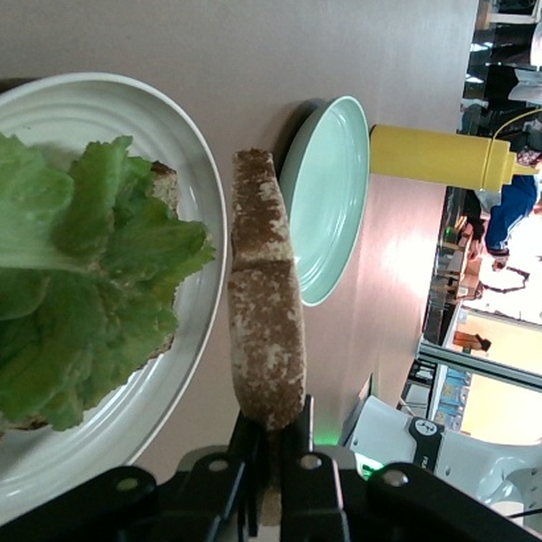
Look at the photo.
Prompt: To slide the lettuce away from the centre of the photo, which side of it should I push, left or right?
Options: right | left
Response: right

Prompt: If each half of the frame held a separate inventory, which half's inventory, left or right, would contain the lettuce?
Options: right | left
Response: left

